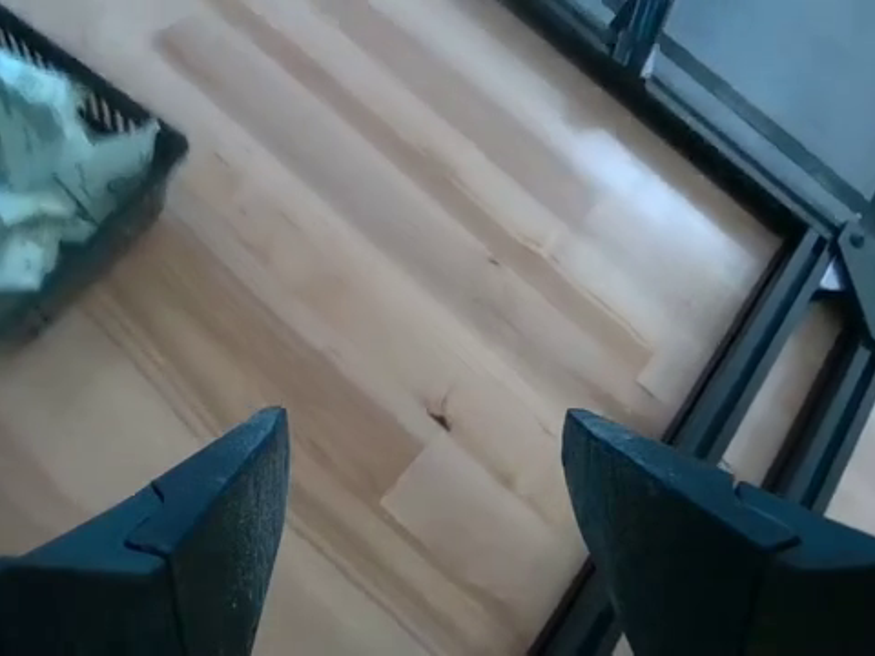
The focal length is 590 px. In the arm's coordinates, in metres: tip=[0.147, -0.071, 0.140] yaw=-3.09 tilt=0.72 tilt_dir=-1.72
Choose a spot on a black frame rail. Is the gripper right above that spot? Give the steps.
Black frame rail: at (835, 266)
Spot straight below the gripper: (344, 490)
Gap right in the picture ≈ 0.273 m
Gap up in the picture ≈ 0.122 m
Picture right, in the arm's axes = (cos(yaw), sin(yaw)) = (cos(-3.09), sin(-3.09)) = (-0.999, -0.052)
Picture up, in the arm's axes = (-sin(yaw), cos(yaw)) = (0.052, -0.999)
Move = gap right * picture right + gap up * picture up = 0.273 * (-0.999, -0.052) + 0.122 * (0.052, -0.999) = (-0.266, -0.136) m
New position = tip + move = (0.147, -0.071) + (-0.266, -0.136) = (-0.119, -0.207) m
Length of the move = sqrt((-0.266)^2 + (-0.136)^2) = 0.299 m
Lined up (within 0.02 m)? 0.299 >= 0.02, so no
